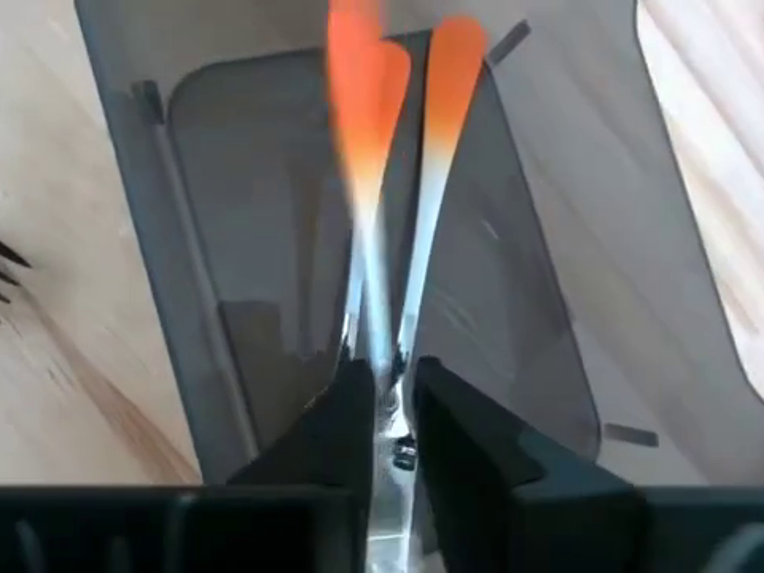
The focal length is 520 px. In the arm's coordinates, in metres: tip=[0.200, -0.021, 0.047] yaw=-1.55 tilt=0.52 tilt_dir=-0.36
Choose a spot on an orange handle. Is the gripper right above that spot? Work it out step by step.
Orange handle: pixel (362, 86)
Where the gripper would land: (342, 369)
Error right in the picture ≈ 0.005 m
Error up in the picture ≈ 0.096 m
Picture right, in the arm's axes = (cos(yaw), sin(yaw)) = (cos(-1.55), sin(-1.55)) = (0.021, -1.000)
Picture up, in the arm's axes = (-sin(yaw), cos(yaw)) = (1.000, 0.021)
Move = error right · picture right + error up · picture up = 0.005 · (0.021, -1.000) + 0.096 · (1.000, 0.021) = (0.096, -0.003) m
Goal = tip + move = (0.200, -0.021) + (0.096, -0.003) = (0.296, -0.024) m
Length of the move = √(0.096² + (-0.003)²) = 0.096 m
Lined up (within 0.02 m)? 0.096 ≥ 0.02, so no
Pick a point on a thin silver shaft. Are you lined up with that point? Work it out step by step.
Thin silver shaft: pixel (379, 323)
Where the gripper would land: (342, 369)
Error right in the picture ≈ 0.009 m
Error up in the picture ≈ 0.015 m
Picture right, in the arm's axes = (cos(yaw), sin(yaw)) = (cos(-1.55), sin(-1.55)) = (0.021, -1.000)
Picture up, in the arm's axes = (-sin(yaw), cos(yaw)) = (1.000, 0.021)
Move = error right · picture right + error up · picture up = 0.009 · (0.021, -1.000) + 0.015 · (1.000, 0.021) = (0.015, -0.009) m
Goal = tip + move = (0.200, -0.021) + (0.015, -0.009) = (0.215, -0.030) m
Length of the move = √(0.015² + (-0.009)²) = 0.017 m
Lined up (within 0.02 m)? 0.017 < 0.02, so yes
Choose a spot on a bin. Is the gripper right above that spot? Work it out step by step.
Bin: pixel (561, 320)
Where the gripper would land: (342, 369)
Error right in the picture ≈ 0.084 m
Error up in the picture ≈ 0.017 m
Picture right, in the arm's axes = (cos(yaw), sin(yaw)) = (cos(-1.55), sin(-1.55)) = (0.021, -1.000)
Picture up, in the arm's axes = (-sin(yaw), cos(yaw)) = (1.000, 0.021)
Move = error right · picture right + error up · picture up = 0.084 · (0.021, -1.000) + 0.017 · (1.000, 0.021) = (0.019, -0.084) m
Goal = tip + move = (0.200, -0.021) + (0.019, -0.084) = (0.219, -0.105) m
Length of the move = √(0.019² + (-0.084)²) = 0.086 m
Lined up (within 0.02 m)? 0.086 ≥ 0.02, so no
